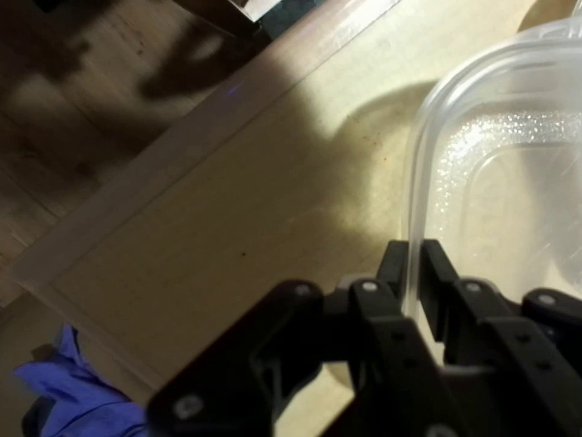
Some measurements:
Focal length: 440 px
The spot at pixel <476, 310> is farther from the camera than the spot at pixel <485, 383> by 22 mm.
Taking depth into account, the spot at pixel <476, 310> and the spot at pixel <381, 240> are 195 mm apart.
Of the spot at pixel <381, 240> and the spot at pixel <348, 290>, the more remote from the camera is the spot at pixel <381, 240>.
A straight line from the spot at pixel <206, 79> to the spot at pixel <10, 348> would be 650 mm long.
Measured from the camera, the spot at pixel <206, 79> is 1031 mm away.
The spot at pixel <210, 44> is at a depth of 1004 mm.
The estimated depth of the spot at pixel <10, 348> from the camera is 688 mm.
